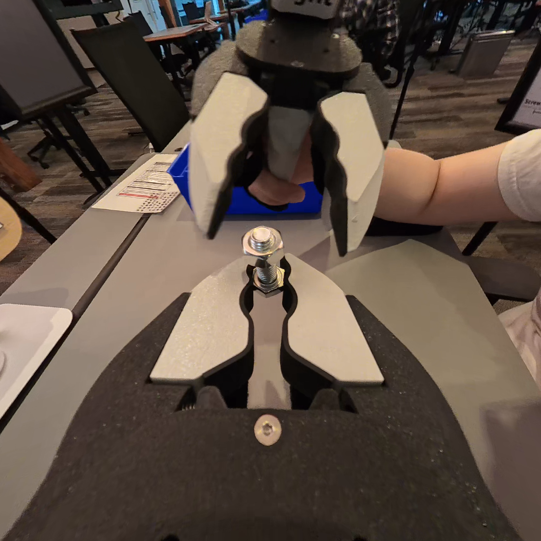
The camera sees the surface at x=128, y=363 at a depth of 7 cm.
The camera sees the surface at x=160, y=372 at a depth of 6 cm.
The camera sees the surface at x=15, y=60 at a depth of 55 cm.
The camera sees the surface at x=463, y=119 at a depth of 226 cm.
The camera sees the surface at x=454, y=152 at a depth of 188 cm.
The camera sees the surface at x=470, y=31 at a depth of 384 cm.
